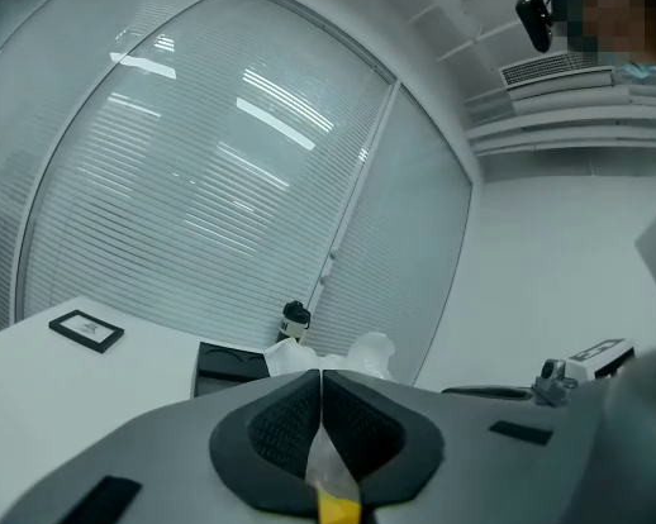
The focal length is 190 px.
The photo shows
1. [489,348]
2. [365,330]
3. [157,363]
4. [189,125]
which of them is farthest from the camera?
[489,348]

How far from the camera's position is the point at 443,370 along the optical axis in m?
1.104

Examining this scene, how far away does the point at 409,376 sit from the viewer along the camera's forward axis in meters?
1.154

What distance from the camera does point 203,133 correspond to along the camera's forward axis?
0.475m

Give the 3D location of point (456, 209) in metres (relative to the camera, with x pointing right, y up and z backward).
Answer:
(0.971, 0.408, -1.290)

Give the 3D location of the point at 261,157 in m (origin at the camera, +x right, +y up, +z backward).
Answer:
(-0.218, 0.354, -0.581)

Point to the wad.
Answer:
(350,356)

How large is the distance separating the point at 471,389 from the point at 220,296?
0.630 metres

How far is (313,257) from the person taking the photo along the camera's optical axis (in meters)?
0.711

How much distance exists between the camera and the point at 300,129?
643 mm

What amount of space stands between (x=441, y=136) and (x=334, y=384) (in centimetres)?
167.7

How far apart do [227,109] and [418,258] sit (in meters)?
1.126

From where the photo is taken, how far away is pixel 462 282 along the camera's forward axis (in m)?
1.284

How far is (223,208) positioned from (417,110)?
1307 millimetres

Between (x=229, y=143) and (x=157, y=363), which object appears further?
(x=229, y=143)

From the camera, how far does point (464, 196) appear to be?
4.475 feet

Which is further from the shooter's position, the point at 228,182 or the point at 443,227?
the point at 443,227

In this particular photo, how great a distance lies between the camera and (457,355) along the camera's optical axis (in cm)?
109.2
